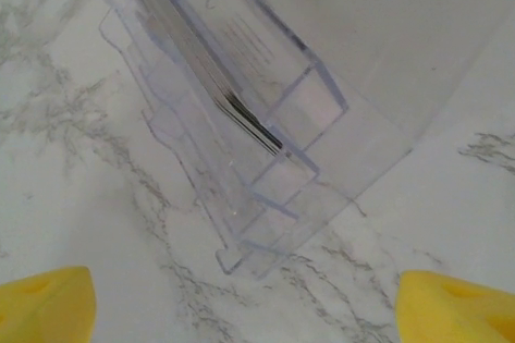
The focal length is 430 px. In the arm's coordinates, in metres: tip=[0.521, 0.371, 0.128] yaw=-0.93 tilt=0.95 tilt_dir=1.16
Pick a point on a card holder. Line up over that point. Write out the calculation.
Card holder: pixel (270, 83)
Spot straight below the gripper: (395, 288)
Gap right in the picture: about -0.056 m
Gap up in the picture: about 0.107 m
Picture right, in the arm's axes = (cos(yaw), sin(yaw)) = (cos(-0.93), sin(-0.93)) = (0.598, -0.802)
Picture up, in the arm's axes = (-sin(yaw), cos(yaw)) = (0.802, 0.598)
Move = gap right * picture right + gap up * picture up = -0.056 * (0.598, -0.802) + 0.107 * (0.802, 0.598) = (0.052, 0.109) m
Goal = tip + move = (0.521, 0.371) + (0.052, 0.109) = (0.573, 0.480) m
Length of the move = sqrt(0.052^2 + 0.109^2) = 0.121 m
Lined up to begin with (within 0.02 m)? 0.121 >= 0.02, so no
